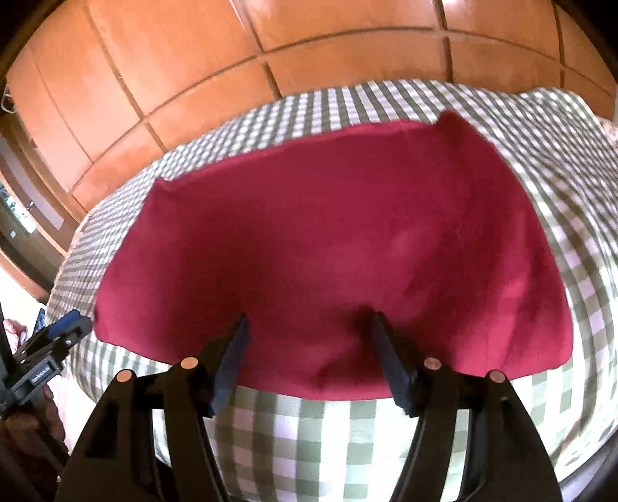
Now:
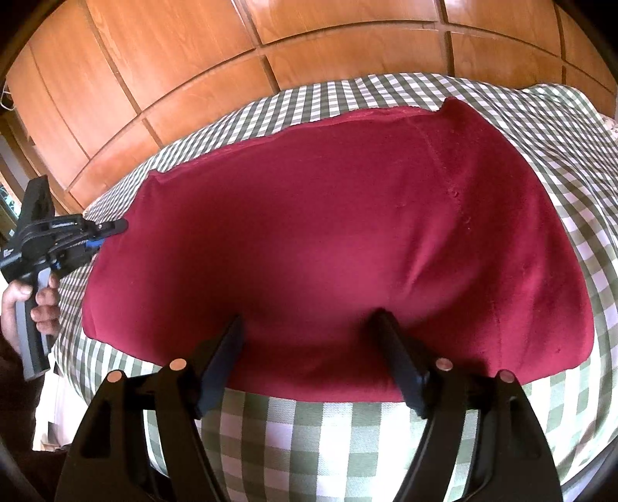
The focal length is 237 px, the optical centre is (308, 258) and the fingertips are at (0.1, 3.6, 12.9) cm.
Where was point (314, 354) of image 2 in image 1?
[317, 353]
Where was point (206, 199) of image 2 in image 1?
[215, 209]
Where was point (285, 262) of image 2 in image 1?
[288, 268]
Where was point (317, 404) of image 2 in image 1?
[320, 399]
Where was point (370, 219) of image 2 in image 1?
[367, 229]
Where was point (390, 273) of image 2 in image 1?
[385, 279]
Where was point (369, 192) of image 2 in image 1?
[367, 204]
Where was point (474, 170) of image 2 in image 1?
[466, 184]
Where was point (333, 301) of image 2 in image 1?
[333, 304]
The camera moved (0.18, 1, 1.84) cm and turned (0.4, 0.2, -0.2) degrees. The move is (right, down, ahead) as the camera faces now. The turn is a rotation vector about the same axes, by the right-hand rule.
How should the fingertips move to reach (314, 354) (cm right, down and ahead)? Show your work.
Same point in image 1: (317, 353)
Lens distortion: small
Corrected for the turn = (317, 353) rotated by (-0.4, -0.2, 0.2) degrees = (316, 355)
Disparity in x = 316 - 314 = 2 px, too small to triangulate
Depth by eye ≈ 11.6 cm
Right of the camera ≈ 0.3 cm
Down from the camera ≈ 5.0 cm
Offset = (right, down, depth) - fingertips = (0.3, 5.0, 11.6) - (0.1, 3.6, 12.9) = (0.2, 1.4, -1.3) cm
Would closing now pinch that exact spot? yes
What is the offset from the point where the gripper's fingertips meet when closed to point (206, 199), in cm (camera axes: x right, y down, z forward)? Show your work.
Same point in image 1: (215, 209)
Lens distortion: too large to triangulate
Depth by eye ≈ 19.7 cm
Right of the camera ≈ -9.3 cm
Down from the camera ≈ -5.4 cm
Offset = (right, down, depth) - fingertips = (-9.3, -5.4, 19.7) - (0.1, 3.6, 12.9) = (-9.4, -9.0, 6.8) cm
Would closing now pinch that exact spot? no
